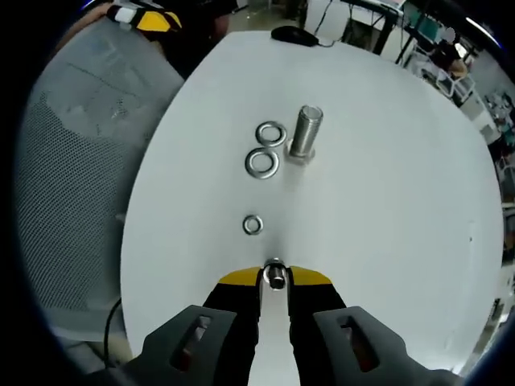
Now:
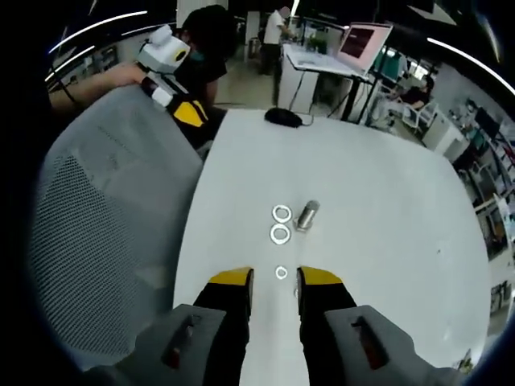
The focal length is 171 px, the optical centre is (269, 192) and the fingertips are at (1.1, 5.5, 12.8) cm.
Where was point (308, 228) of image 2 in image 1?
[307, 159]
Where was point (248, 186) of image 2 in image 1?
[231, 100]
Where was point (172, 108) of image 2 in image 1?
[136, 22]
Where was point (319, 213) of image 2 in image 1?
[322, 133]
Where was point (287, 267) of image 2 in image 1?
[264, 217]
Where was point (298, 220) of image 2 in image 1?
[291, 144]
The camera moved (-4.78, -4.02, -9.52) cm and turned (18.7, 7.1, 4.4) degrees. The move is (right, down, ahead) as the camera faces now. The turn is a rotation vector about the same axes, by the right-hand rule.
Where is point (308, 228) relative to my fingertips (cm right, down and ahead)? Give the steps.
Same point in image 1: (307, 159)
Lens distortion: small
Without the rotation = (307, 159) rotated by (-18.7, -7.1, -4.4) degrees = (284, 214)
Parallax in x = 284 − 308 = -24 px
Pixels from centre = 284 − 269 = 15 px
Depth = (focal length × move right − pixels from centre × move ahead) / parallax = (171 × (-4.78) − 15 × (-9.52)) / (-24) = (-817.38 − (-142.8)) / (-24) = -674.58 / (-24) = 28.1 cm
Right of the camera ≈ 6.7 cm
Down from the camera ≈ 6.2 cm
Offset = (right, down, depth) − fingertips = (6.7, 6.2, 28.1) − (1.1, 5.5, 12.8) = (5.6, 0.7, 15.3) cm
Would closing now pinch that exact spot? no
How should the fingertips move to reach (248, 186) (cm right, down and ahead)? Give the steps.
Same point in image 1: (231, 100)
Lens distortion: too large to triangulate
Depth ≈ 32.9 cm
Right of the camera ≈ -4.1 cm
Down from the camera ≈ -1.0 cm
Offset = (right, down, depth) − fingertips = (-4.1, -1.0, 32.9) − (1.1, 5.5, 12.8) = (-5.2, -6.5, 20.1) cm
Would closing now pinch that exact spot? no
